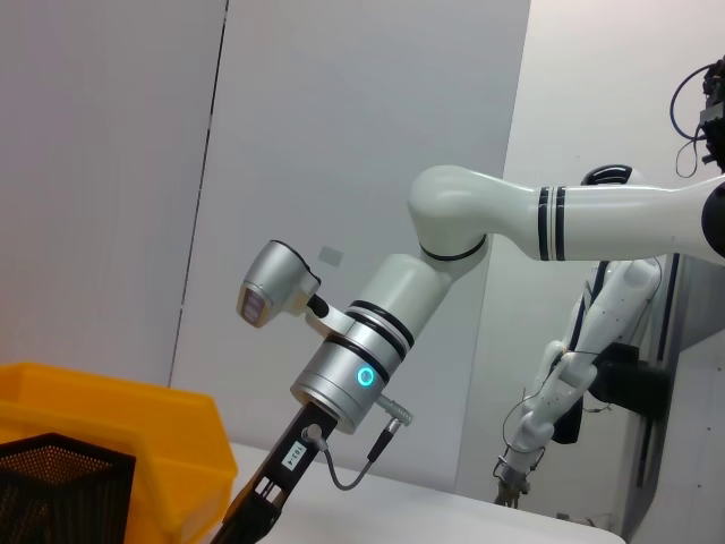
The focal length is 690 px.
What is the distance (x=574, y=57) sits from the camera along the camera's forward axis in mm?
2461

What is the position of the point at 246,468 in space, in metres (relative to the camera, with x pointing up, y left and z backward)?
(-0.231, 0.130, -0.828)

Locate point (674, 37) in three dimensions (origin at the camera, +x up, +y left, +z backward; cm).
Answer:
(81.9, -110.0, -240.0)

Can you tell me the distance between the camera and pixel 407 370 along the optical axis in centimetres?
90.7

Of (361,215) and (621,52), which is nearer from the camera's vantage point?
(361,215)

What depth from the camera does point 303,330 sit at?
0.937 metres

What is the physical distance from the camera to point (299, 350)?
0.937 metres

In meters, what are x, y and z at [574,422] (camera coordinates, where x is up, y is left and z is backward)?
(-0.439, -0.656, -2.075)

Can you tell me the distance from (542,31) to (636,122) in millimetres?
466

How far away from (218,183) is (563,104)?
1834 millimetres

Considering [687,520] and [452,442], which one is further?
[687,520]

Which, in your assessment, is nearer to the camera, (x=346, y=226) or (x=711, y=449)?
(x=346, y=226)

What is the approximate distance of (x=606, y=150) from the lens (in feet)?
8.022

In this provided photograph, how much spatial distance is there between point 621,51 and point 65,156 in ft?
7.315

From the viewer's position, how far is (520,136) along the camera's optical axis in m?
2.504

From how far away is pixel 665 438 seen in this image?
6.421 ft

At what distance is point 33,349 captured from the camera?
2.227ft

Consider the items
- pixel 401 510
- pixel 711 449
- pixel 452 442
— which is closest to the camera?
pixel 401 510

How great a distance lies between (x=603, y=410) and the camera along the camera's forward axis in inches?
94.38

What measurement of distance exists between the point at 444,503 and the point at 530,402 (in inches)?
51.39

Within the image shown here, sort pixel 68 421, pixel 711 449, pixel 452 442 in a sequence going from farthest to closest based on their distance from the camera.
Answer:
pixel 711 449
pixel 452 442
pixel 68 421

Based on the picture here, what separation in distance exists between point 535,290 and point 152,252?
6.105ft

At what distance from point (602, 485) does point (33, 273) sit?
219.1cm
